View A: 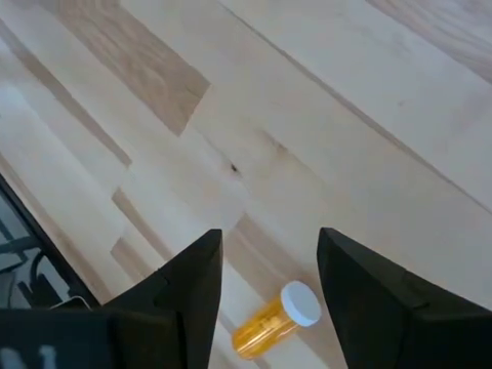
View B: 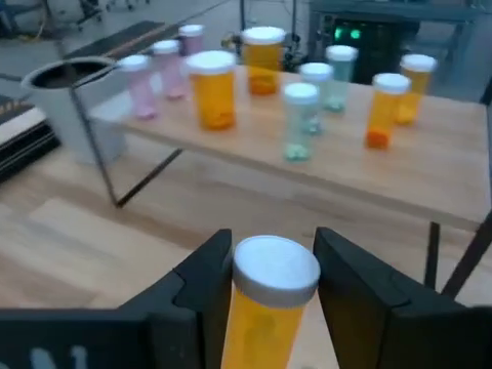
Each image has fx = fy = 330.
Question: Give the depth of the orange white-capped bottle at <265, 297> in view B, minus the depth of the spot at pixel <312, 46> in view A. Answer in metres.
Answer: -0.098

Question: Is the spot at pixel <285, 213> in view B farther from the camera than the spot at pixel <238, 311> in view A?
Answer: Yes

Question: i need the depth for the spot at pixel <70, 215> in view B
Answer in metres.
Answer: 0.459

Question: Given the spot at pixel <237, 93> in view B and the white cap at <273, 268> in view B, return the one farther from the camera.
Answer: spot at pixel <237, 93> in view B

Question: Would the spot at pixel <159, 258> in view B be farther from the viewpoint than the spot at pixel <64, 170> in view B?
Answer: No

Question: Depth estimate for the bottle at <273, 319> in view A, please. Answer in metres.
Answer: 0.207

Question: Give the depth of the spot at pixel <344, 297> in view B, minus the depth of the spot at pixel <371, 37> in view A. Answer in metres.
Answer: -0.095

